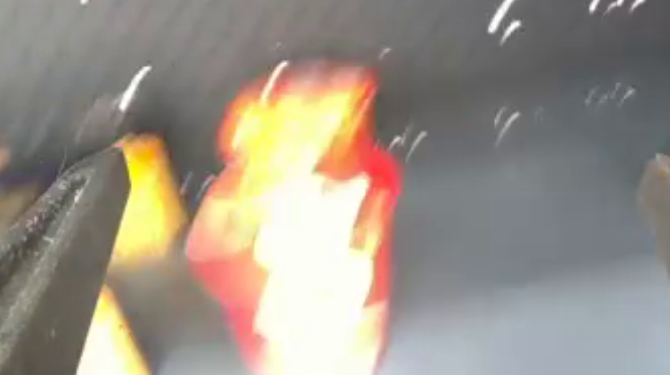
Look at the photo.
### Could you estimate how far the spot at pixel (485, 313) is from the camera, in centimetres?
38.2

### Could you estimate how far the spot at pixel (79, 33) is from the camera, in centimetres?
44.4

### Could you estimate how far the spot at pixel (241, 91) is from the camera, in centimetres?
48.5

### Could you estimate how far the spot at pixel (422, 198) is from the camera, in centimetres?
49.0

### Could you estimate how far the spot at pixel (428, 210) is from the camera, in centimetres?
47.7

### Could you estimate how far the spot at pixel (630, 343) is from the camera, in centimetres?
34.9

